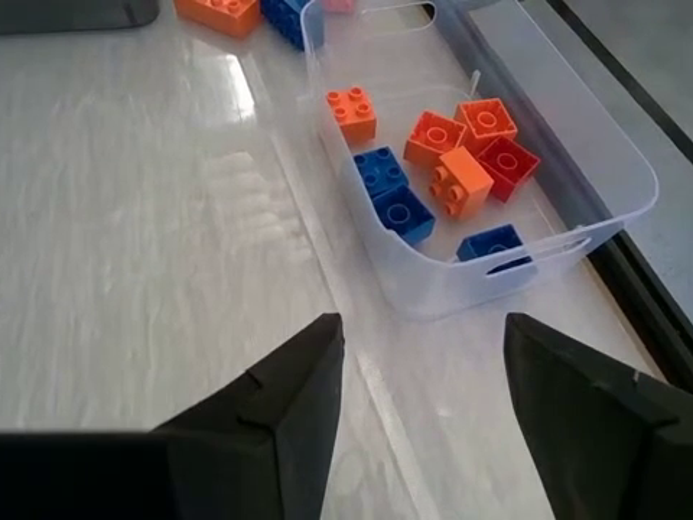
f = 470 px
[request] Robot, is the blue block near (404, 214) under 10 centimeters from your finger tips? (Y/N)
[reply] N
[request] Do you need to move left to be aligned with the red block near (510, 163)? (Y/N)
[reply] N
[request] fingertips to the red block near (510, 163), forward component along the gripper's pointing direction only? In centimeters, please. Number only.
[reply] 21.9
